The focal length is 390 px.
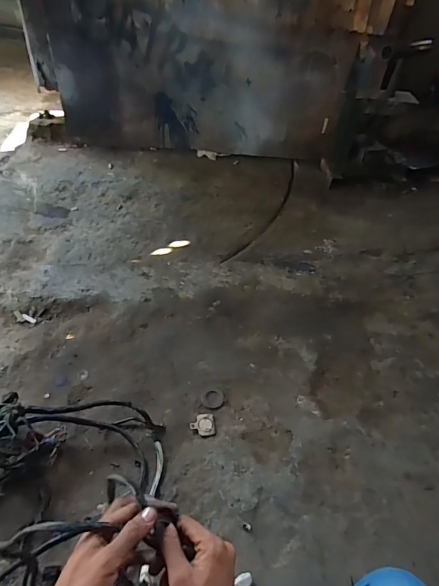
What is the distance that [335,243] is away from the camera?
4.422ft

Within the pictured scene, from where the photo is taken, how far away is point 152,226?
1.361 metres

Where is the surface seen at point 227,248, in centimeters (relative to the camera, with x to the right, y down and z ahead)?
(2.6, -14.8, 129.9)

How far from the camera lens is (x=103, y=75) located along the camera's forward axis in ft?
4.859

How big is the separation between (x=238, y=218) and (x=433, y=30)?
1.162m

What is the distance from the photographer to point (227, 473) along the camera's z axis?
2.630 ft

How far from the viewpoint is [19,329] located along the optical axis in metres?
1.045

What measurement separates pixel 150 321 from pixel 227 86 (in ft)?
3.323

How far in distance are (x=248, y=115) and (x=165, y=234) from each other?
653 mm

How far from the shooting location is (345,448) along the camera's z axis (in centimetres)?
85.3

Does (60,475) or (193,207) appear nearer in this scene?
(60,475)

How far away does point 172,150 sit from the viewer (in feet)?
5.496

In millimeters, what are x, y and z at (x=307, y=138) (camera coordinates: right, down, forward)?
(371, -649, 1638)

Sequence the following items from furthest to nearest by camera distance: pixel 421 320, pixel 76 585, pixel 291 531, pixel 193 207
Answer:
pixel 193 207 > pixel 421 320 > pixel 291 531 > pixel 76 585

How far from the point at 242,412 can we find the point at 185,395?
139 mm

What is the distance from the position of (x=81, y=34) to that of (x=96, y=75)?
0.136m

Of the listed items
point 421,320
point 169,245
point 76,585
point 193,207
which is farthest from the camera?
point 193,207

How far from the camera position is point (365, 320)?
111.5 centimetres

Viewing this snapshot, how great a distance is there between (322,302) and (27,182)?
119.8cm

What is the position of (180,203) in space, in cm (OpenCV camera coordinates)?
(-14.6, -33.7, 146.7)

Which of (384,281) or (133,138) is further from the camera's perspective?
(133,138)

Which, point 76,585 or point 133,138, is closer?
point 76,585

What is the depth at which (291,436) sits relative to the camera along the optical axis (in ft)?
2.839
